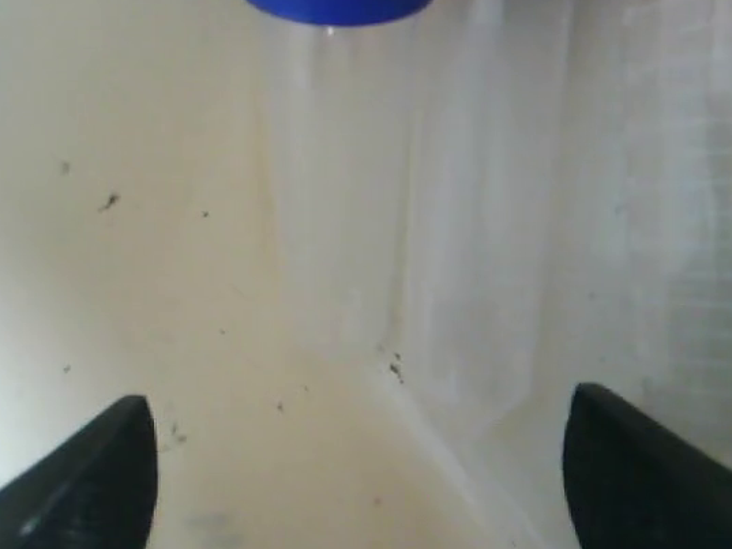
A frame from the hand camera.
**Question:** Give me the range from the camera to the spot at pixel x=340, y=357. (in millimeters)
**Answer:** 187 mm

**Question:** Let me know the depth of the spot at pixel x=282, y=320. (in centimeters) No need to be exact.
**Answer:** 19 cm

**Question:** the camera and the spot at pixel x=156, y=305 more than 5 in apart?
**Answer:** yep

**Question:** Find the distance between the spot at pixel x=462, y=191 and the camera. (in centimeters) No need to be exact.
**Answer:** 16 cm

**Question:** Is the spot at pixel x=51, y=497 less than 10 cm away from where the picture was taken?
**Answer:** yep

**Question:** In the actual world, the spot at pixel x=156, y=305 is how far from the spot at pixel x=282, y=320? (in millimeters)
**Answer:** 37 mm

